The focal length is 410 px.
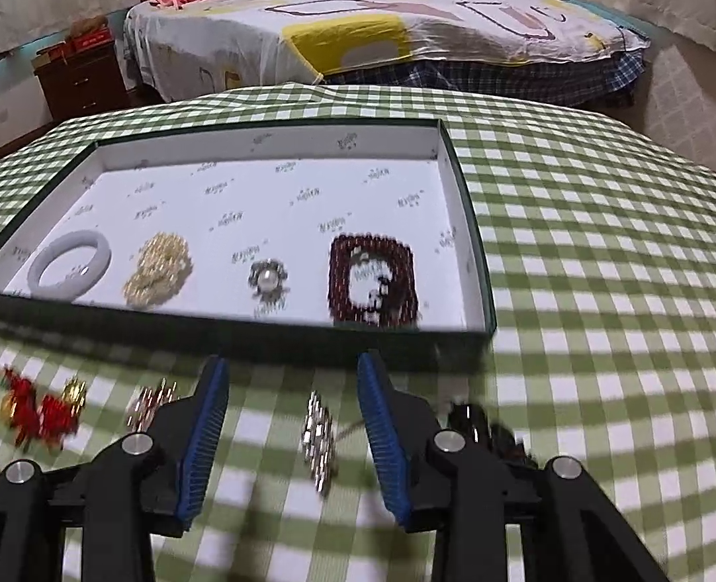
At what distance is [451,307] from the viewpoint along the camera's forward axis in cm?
21.2

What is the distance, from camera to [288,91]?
1.570 feet

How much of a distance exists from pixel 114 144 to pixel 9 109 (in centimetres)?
236.8

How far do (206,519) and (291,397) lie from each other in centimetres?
6.7

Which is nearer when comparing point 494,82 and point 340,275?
point 340,275

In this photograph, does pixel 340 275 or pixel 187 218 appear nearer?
pixel 340 275

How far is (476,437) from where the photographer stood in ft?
0.493

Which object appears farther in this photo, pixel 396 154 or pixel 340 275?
pixel 396 154

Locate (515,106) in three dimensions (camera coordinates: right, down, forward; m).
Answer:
(0.220, -0.238, 0.474)

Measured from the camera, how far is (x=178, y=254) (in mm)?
219

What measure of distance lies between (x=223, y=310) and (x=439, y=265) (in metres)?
0.125

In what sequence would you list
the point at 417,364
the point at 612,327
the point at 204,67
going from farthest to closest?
1. the point at 204,67
2. the point at 612,327
3. the point at 417,364

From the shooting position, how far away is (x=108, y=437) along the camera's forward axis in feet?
0.512

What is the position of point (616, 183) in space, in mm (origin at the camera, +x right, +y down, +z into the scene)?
(243, -92, 309)

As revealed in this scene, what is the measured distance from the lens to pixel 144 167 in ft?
1.098

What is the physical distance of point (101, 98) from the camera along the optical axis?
166.2 centimetres

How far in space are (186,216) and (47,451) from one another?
0.191 metres

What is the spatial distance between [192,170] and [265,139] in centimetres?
7.1

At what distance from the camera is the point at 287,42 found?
49.0cm

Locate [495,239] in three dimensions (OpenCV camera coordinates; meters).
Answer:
(0.091, -0.032, 0.254)

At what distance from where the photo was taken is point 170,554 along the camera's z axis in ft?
0.403

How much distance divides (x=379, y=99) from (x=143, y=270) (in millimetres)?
388

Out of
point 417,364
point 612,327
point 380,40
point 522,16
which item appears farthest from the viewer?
point 522,16
